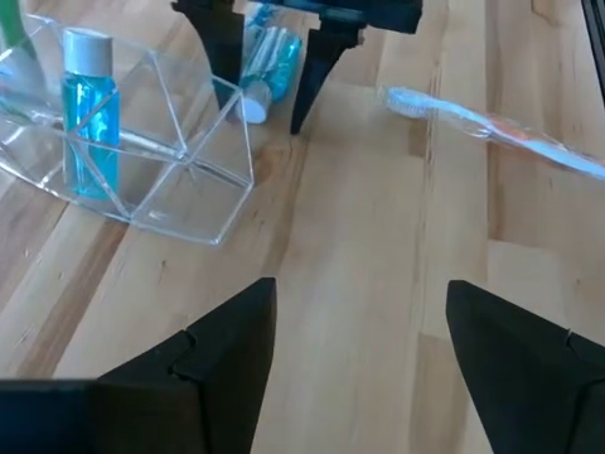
Where in the image do you see a teal white-capped tube, and how far from the camera (in inches)? Return JSON. Answer: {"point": [87, 106], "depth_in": 9}
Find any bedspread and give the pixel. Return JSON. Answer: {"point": null}
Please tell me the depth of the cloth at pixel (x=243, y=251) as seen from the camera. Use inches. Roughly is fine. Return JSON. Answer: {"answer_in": null}
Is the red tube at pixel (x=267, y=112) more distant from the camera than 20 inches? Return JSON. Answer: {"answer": null}
